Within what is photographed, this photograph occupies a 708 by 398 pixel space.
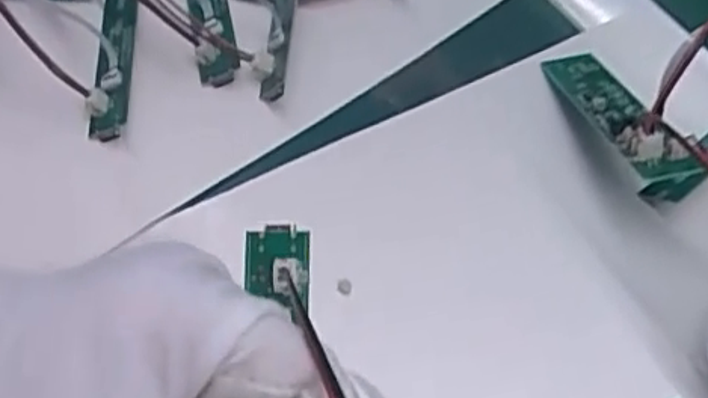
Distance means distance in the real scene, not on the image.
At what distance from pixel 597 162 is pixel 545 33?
0.197 feet

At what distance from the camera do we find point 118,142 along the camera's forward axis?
311 millimetres

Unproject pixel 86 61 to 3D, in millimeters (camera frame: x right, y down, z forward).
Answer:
(-104, -54, 327)

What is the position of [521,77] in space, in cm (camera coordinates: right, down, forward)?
(6.9, -5.0, 36.3)

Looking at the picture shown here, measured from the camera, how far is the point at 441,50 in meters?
0.364

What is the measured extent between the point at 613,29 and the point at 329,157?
146 millimetres

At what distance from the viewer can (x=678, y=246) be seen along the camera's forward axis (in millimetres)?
322

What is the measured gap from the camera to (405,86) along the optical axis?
13.77 inches

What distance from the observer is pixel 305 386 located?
17.0 centimetres

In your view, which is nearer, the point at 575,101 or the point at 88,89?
the point at 88,89

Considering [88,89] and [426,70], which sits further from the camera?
[426,70]

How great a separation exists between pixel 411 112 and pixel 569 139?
67 mm

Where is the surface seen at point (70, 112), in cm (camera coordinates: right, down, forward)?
(-10.6, -3.2, 31.6)

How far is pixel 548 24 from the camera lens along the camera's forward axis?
0.374 metres

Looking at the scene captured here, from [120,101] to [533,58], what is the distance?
0.560 feet

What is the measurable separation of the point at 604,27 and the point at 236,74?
0.163 m

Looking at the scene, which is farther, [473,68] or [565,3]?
[565,3]

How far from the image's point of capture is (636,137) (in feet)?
0.997

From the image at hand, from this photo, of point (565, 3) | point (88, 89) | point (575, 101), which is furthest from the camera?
point (565, 3)

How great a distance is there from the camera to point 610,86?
343mm

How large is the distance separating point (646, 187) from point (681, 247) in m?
0.025

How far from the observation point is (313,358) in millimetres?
173

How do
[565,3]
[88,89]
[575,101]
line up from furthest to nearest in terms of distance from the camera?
[565,3] → [575,101] → [88,89]
